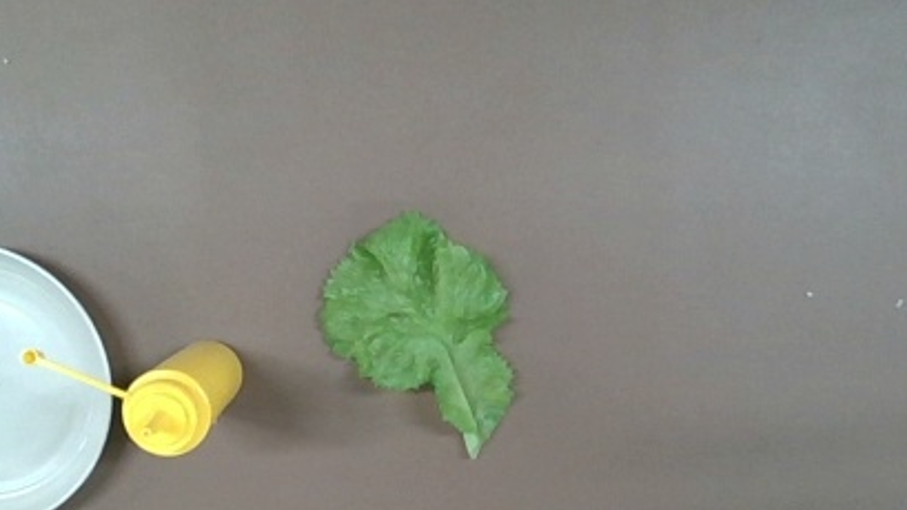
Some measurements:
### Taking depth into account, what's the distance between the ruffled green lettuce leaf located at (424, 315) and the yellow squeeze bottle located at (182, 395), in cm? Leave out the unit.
19.0

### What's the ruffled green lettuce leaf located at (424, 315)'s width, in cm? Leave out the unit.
14.3

